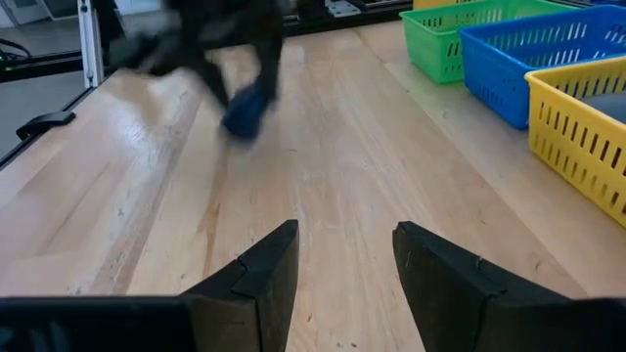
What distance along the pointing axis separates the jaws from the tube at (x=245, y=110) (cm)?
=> 14.7 cm
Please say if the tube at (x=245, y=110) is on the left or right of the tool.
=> left
